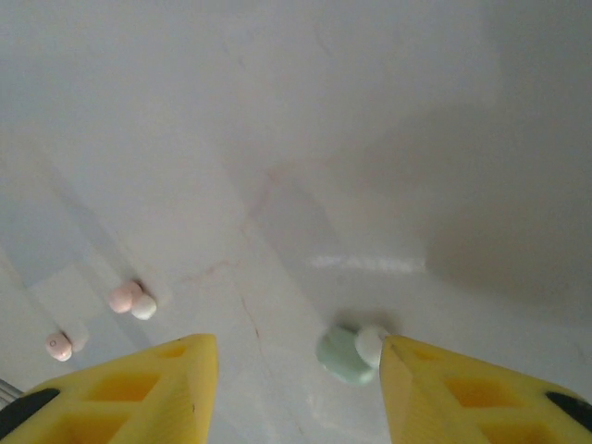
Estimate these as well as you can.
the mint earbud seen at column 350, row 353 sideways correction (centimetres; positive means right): +2
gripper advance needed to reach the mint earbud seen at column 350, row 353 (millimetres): 23
